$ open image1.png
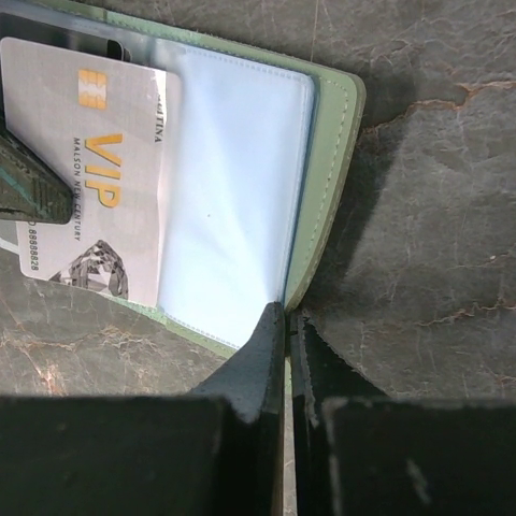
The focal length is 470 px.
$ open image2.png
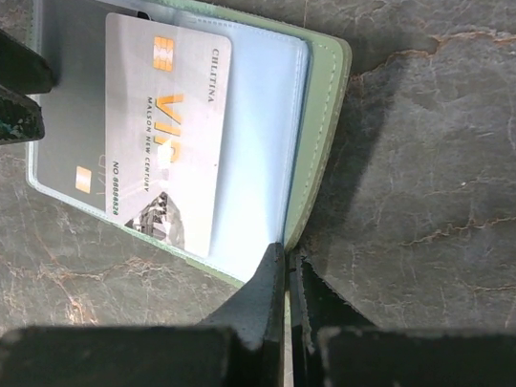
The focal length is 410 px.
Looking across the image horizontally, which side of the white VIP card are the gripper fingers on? right
